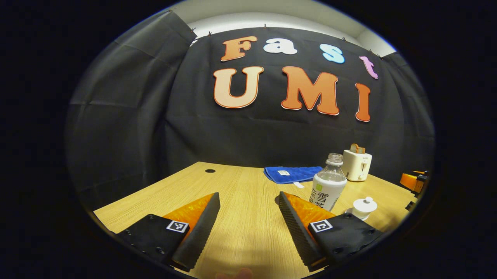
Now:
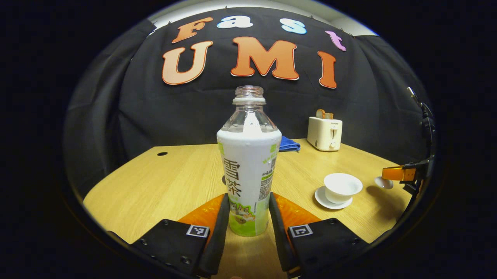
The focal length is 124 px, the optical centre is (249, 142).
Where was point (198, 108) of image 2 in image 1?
[250, 134]
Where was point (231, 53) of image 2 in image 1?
[281, 83]
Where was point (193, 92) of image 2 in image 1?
[245, 118]
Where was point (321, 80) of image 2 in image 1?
[357, 114]
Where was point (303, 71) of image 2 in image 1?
[342, 106]
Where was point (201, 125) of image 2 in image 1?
[249, 150]
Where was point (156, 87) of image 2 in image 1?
[206, 106]
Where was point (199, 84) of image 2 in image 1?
[251, 111]
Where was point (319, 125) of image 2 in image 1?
[352, 159]
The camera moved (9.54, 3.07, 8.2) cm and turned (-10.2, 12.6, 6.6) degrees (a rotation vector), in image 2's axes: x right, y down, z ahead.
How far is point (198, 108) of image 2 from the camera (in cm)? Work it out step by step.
In image 1: (250, 134)
Lens distortion: too large to triangulate
Depth by eye: about 55.2 cm
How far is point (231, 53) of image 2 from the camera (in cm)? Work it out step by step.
In image 1: (281, 83)
Lens distortion: too large to triangulate
Depth by eye: about 47.4 cm
